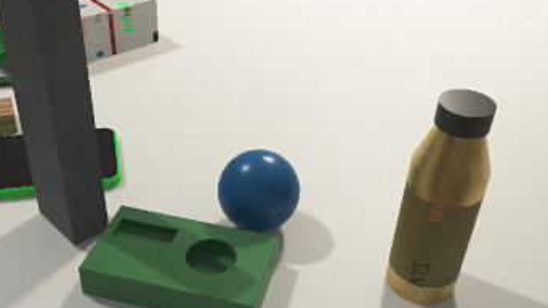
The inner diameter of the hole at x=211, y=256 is 1.3 inches.
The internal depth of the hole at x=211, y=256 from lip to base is 0.4 inches.
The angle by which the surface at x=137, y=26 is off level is 90°.
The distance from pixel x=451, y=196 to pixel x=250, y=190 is 5.0 inches.
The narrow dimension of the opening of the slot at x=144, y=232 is 0.7 inches.
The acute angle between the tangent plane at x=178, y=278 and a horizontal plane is 0°.
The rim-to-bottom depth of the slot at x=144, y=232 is 0.2 inches.
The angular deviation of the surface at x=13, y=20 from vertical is 0°.
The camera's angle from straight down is 56°.
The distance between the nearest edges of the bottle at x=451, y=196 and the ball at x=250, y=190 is 2.7 inches.
